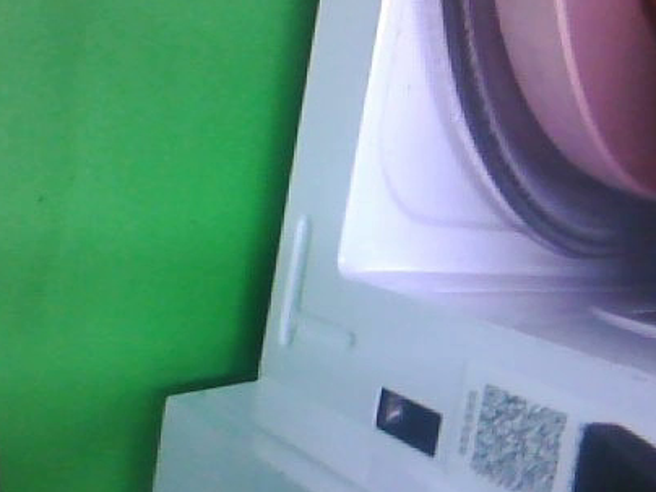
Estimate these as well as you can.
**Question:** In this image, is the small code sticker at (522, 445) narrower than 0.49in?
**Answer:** No.

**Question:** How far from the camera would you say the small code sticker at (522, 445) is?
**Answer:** About 7.4in.

